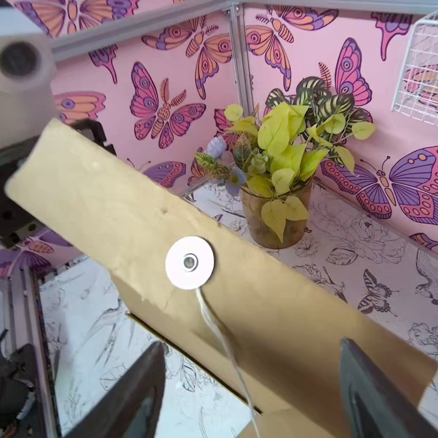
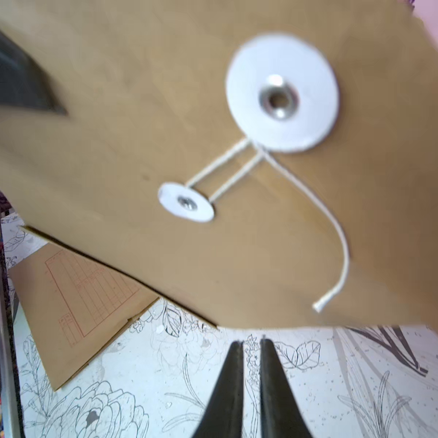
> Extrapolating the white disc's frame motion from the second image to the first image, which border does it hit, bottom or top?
bottom
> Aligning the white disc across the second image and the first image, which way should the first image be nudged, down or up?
up
